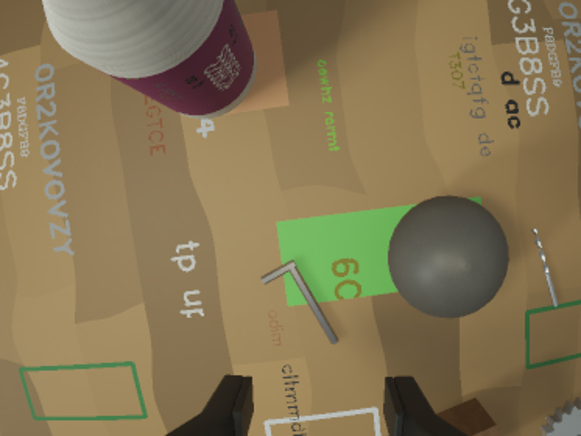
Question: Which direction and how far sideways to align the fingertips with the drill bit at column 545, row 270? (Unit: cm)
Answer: Best guess: 13.0 centimetres to the right.

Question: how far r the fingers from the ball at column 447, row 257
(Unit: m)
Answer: 0.084 metres, roughly.

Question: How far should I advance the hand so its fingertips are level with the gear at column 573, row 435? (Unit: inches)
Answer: 3.9 inches ahead.

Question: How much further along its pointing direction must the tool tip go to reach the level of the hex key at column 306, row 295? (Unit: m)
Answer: 0.105 metres along the approach axis.

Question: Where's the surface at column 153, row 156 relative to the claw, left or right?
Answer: Should be left.

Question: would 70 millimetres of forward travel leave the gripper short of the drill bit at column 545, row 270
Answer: yes

